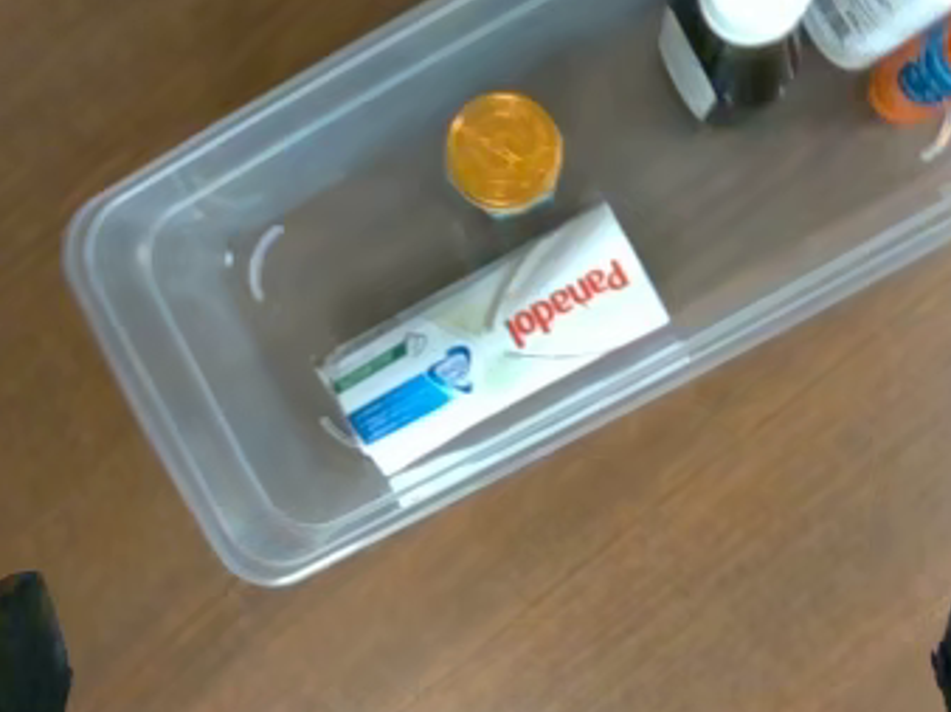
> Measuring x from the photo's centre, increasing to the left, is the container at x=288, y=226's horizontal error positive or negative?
positive
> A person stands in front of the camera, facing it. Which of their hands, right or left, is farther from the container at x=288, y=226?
left
